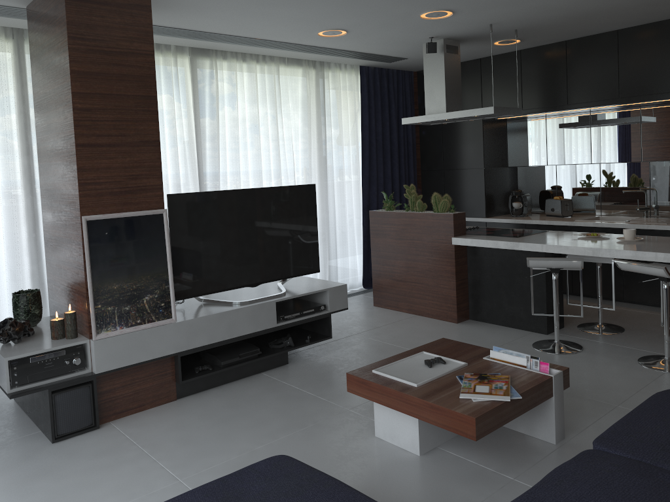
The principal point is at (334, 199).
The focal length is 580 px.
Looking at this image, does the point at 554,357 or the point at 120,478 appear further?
the point at 554,357

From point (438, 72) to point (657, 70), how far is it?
1.89 meters

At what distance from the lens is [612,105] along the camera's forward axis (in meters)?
5.44

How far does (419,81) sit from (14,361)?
17.8 ft

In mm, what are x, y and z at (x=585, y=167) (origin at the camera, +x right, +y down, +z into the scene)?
(2739, -355, 6309)

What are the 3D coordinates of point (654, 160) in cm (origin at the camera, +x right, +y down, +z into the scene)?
(309, -38, 560)

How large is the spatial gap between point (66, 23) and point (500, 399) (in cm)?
295

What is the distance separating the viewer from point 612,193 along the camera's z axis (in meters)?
6.11

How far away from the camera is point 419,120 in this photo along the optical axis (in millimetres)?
5485

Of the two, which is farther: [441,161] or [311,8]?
[441,161]

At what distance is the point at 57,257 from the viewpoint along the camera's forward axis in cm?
364

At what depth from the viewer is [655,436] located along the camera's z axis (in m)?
2.24

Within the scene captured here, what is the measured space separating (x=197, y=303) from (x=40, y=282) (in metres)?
1.38

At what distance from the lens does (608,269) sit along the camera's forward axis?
5532mm

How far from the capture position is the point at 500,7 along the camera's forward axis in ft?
14.3

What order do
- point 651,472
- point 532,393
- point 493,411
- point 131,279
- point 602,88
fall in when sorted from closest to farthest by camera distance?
point 651,472, point 493,411, point 532,393, point 131,279, point 602,88

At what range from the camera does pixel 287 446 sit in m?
2.95

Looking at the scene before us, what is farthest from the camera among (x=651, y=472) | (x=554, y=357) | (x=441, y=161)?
(x=441, y=161)

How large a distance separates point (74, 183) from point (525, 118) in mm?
5008

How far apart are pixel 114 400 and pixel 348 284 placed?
3481 millimetres

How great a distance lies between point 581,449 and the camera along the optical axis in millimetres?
2775

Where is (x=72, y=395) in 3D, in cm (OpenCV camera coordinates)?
(-144, 107, 316)
